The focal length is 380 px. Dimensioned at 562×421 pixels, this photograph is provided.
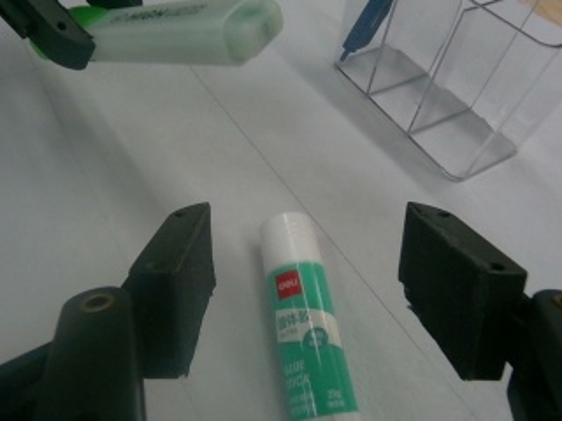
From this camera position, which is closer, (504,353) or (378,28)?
(504,353)

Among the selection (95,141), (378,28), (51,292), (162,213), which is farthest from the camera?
(378,28)

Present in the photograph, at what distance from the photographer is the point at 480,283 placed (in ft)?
0.23

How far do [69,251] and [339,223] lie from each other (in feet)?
0.44

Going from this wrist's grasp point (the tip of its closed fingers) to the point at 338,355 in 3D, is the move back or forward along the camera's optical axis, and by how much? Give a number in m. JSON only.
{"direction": "forward", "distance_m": 0.028}

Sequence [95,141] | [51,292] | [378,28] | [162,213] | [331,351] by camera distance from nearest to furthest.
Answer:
1. [331,351]
2. [51,292]
3. [162,213]
4. [95,141]
5. [378,28]

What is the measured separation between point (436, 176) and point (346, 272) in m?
0.09

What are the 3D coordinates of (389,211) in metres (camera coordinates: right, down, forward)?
(0.058, 0.000, 0.207)

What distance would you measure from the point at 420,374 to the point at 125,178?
0.572ft

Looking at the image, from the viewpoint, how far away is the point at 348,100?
10.08 inches

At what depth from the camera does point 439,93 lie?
20.5 centimetres

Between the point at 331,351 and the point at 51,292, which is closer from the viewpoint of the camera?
the point at 331,351

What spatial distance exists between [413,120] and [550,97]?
0.07 metres

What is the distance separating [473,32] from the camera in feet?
0.57

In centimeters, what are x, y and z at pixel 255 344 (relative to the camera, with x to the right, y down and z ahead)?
(-1.1, 5.7, 16.3)

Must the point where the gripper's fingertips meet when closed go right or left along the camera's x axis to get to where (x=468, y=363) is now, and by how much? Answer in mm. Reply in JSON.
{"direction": "right", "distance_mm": 30}

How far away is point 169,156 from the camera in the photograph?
8.60 inches

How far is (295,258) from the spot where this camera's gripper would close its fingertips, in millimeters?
48

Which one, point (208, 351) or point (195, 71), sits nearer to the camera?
point (208, 351)

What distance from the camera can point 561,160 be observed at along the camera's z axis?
0.781 ft

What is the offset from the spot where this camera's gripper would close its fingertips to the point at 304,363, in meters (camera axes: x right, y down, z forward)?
(0.002, 0.049, 0.024)

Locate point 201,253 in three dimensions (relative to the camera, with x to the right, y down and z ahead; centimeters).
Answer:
(-1.8, 1.0, 8.7)

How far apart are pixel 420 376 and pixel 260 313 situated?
2.84 inches

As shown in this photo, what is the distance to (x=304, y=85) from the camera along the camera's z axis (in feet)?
0.86

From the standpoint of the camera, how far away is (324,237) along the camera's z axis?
19.5cm

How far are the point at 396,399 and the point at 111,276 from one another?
0.14m

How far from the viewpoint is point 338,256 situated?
0.19 metres
